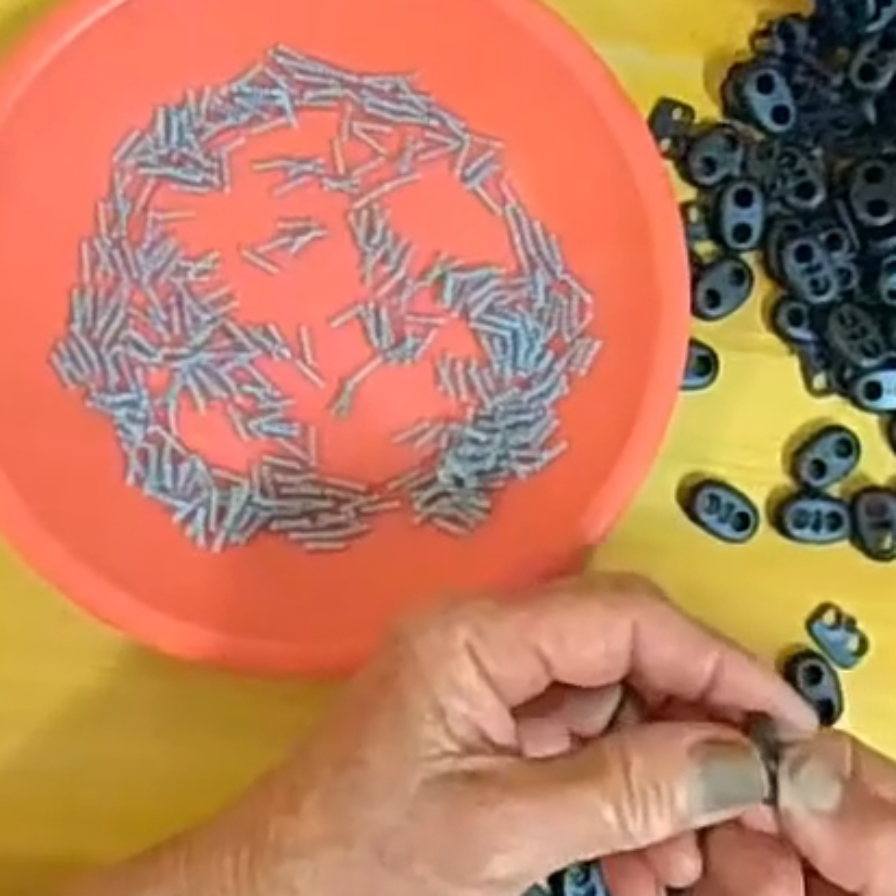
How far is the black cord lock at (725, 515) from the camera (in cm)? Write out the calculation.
Opposite edges: (685, 487), (755, 534)
Physical size ≈ 2.4 cm
Size in the image = √((755 - 685)² + (534 - 487)²) = 84 px
Focal length ≈ 1270 px
Distance = focal length × physical size / size in the image = 1270 × 2.4 / 84 = 36.3 cm
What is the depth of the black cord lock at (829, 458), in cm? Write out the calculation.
Opposite edges: (789, 458), (860, 458)
Physical size ≈ 2.1 cm
Size in the image = 860 - 789 = 71 px
Distance = focal length × physical size / size in the image = 1270 × 2.1 / 71 = 37.6 cm
